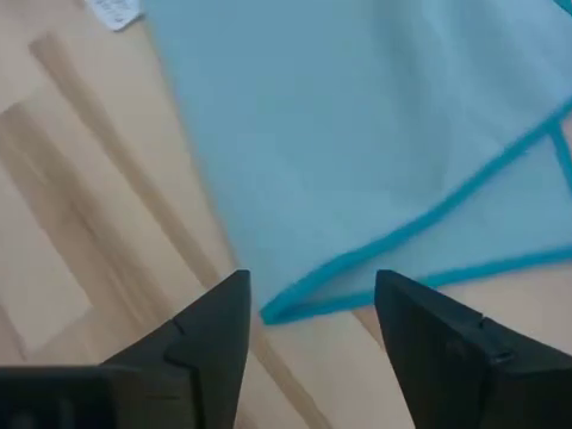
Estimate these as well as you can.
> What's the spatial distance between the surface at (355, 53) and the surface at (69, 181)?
15.5 cm
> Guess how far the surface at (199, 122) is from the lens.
18.9 cm
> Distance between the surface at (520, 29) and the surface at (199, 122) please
17.2 cm
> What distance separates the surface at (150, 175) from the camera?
18.2 cm
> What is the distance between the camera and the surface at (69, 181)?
18.1 cm
